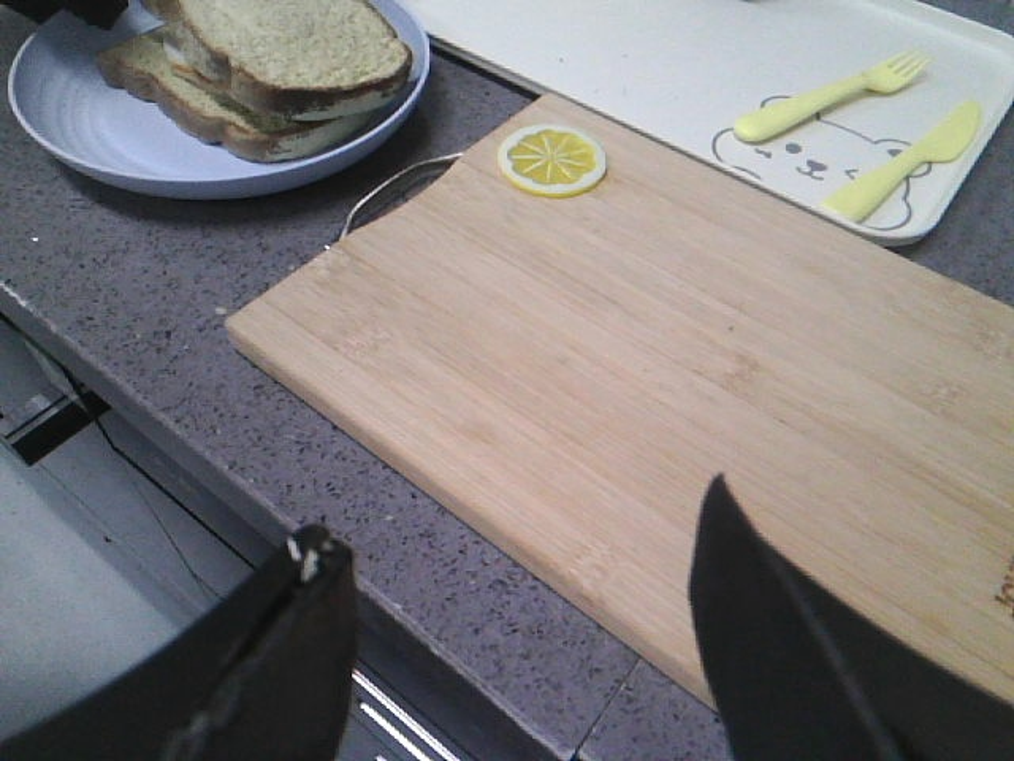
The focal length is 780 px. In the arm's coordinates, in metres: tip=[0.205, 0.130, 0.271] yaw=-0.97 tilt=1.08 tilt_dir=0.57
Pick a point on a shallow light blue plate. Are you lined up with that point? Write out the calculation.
Shallow light blue plate: at (114, 135)
Going straight down, the gripper lands: below the picture
Offset right in the picture ≈ -0.211 m
Offset up in the picture ≈ 0.329 m
Picture right, in the arm's axes = (cos(yaw), sin(yaw)) = (cos(-0.97), sin(-0.97)) = (0.565, -0.825)
Picture up, in the arm's axes = (-sin(yaw), cos(yaw)) = (0.825, 0.565)
Move = offset right × picture right + offset up × picture up = -0.211 × (0.565, -0.825) + 0.329 × (0.825, 0.565) = (0.152, 0.360) m
New position = tip + move = (0.205, 0.130) + (0.152, 0.360) = (0.357, 0.490) m
Distance to move = √(0.152² + 0.360²) = 0.391 m
Lined up (within 0.02 m)? 0.391 ≥ 0.02, so no
